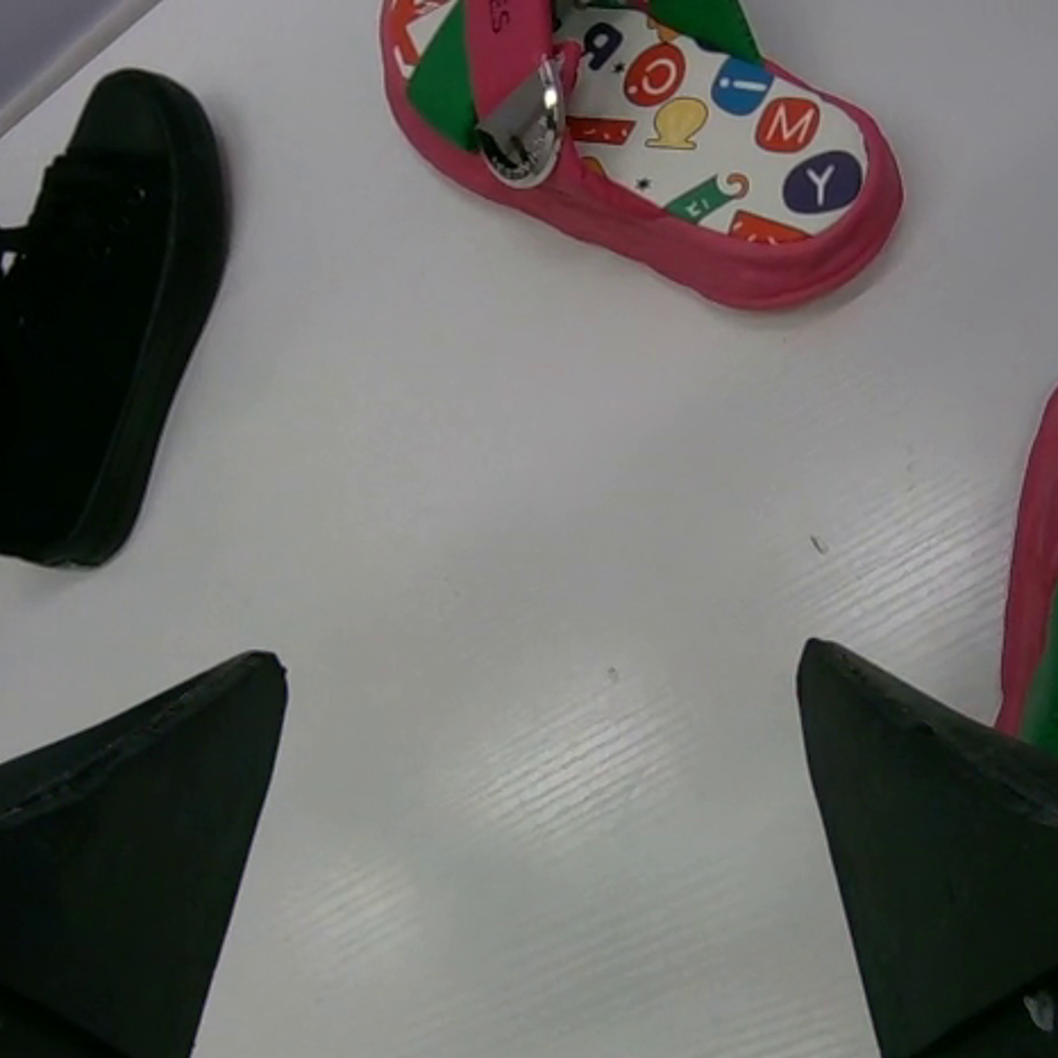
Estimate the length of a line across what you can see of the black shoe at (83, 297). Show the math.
Real size ~ 23.8 cm
Opposite edges: (59, 563), (103, 81)
Apparent size = sqrt((103 - 59)**2 + (563 - 81)**2) = 484 px
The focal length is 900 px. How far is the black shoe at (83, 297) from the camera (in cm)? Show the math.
Depth = focal length * real size / apparent size = 900 * 23.8 / 484 = 44.3 cm
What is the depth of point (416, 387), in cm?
39.9
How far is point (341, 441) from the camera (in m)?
0.407
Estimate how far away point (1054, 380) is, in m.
0.312
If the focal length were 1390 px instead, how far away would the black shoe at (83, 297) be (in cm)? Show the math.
Depth = focal length * real size / apparent size = 1390 * 23.8 / 484 = 68.4 cm
